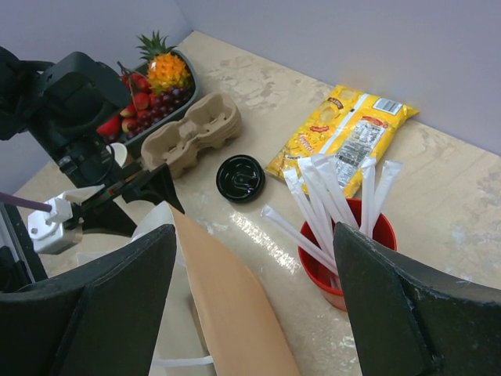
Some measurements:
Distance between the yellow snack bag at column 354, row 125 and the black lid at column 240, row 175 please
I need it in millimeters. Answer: Approximately 223 millimeters
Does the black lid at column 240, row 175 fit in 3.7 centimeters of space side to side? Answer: No
